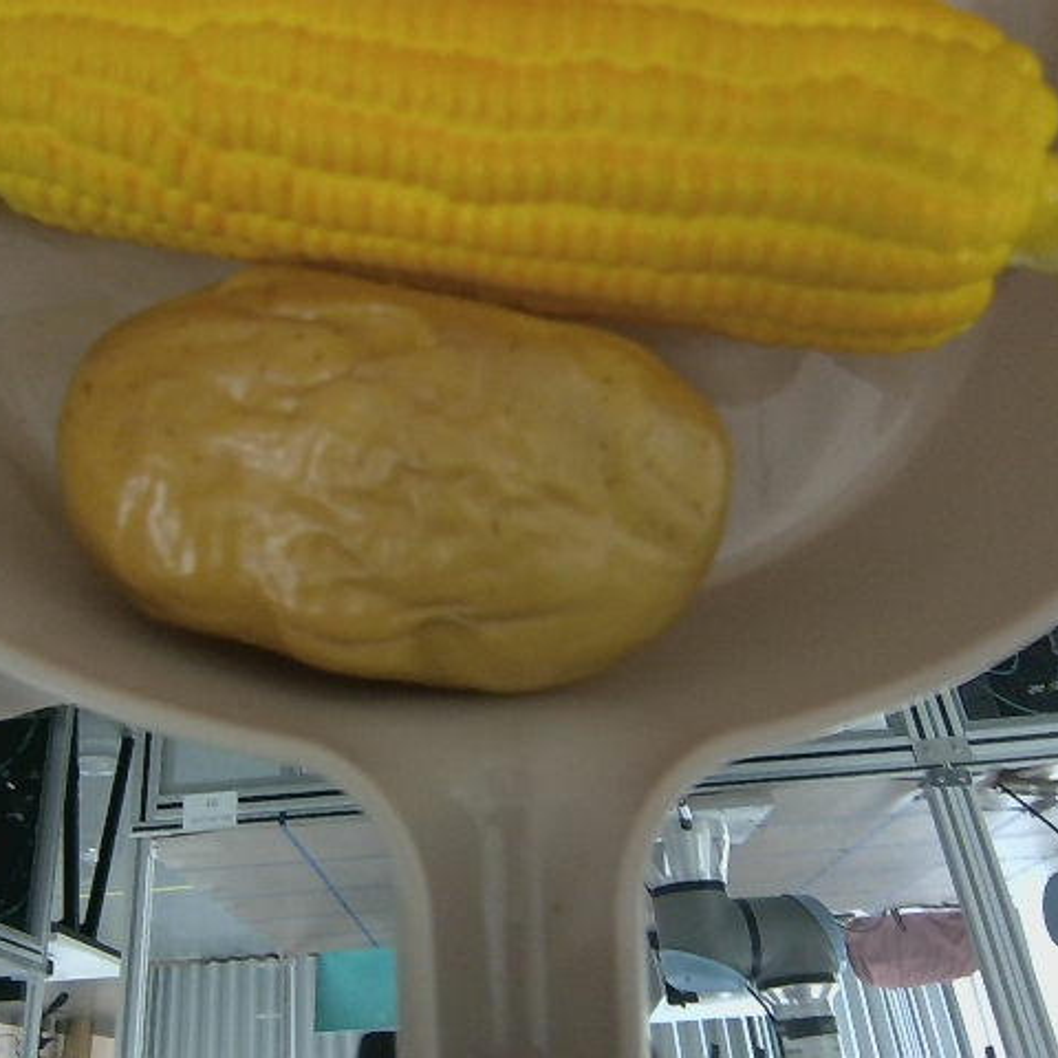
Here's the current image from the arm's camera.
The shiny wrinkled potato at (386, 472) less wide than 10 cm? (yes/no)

yes

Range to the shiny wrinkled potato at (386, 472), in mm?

111 mm.

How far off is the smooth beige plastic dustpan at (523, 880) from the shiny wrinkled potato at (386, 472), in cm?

4.4 cm or so.

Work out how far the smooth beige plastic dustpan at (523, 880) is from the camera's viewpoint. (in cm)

I'd estimate 9.9 cm.

